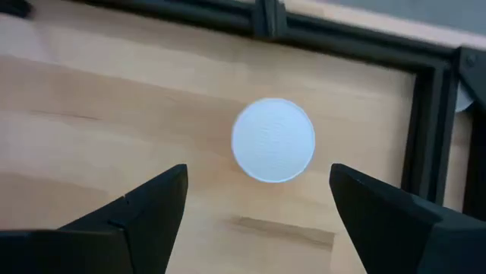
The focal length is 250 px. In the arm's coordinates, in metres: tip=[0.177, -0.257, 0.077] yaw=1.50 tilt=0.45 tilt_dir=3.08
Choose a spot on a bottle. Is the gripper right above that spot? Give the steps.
Bottle: pixel (273, 140)
Where the gripper would land: (258, 173)
Offset right in the picture ~ 0.008 m
Offset up in the picture ~ 0.019 m
Picture right, in the arm's axes = (cos(yaw), sin(yaw)) = (cos(1.50), sin(1.50)) = (0.071, 0.997)
Picture up, in the arm's axes = (-sin(yaw), cos(yaw)) = (-0.997, 0.071)
Move = offset right * picture right + offset up * picture up = 0.008 * (0.071, 0.997) + 0.019 * (-0.997, 0.071) = (-0.018, 0.009) m
Goal = tip + move = (0.177, -0.257) + (-0.018, 0.009) = (0.159, -0.248) m
Length of the move = sqrt((-0.018)**2 + 0.009**2) = 0.02012 m
Lined up (within 0.02 m)? 0.02012 >= 0.02, so no
